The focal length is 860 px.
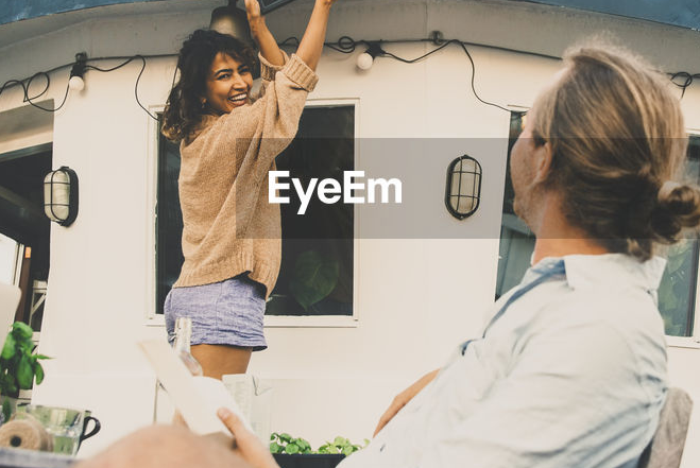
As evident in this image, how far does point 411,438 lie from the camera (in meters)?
1.59

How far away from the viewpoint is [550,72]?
4.39 m

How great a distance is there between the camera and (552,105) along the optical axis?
167 centimetres

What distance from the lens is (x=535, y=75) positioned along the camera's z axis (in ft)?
14.6

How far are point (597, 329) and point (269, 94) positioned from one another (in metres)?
2.47

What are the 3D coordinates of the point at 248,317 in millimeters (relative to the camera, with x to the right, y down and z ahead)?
(-417, 346, 3678)

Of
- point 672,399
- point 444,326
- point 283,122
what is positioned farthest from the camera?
point 444,326

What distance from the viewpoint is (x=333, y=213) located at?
15.0 feet

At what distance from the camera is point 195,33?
3.96 meters

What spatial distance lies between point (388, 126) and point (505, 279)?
3.25ft

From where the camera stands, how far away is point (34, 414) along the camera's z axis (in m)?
1.97

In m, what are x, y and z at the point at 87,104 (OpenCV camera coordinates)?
(-1.47, -0.74, 5.02)

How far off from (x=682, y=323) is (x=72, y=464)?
3946 millimetres

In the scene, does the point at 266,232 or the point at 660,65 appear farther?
the point at 660,65

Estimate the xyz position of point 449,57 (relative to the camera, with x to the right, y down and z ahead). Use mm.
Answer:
(518, -914, 4392)

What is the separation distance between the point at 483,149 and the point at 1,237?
4776mm

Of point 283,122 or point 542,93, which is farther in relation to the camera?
point 283,122

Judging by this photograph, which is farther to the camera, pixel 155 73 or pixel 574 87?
pixel 155 73

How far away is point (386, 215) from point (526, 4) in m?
1.32

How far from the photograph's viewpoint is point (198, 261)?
3.68m

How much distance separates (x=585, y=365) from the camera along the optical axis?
4.18ft

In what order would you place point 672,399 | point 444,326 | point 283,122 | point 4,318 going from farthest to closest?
point 444,326 → point 283,122 → point 4,318 → point 672,399

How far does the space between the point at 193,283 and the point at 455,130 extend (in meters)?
1.55
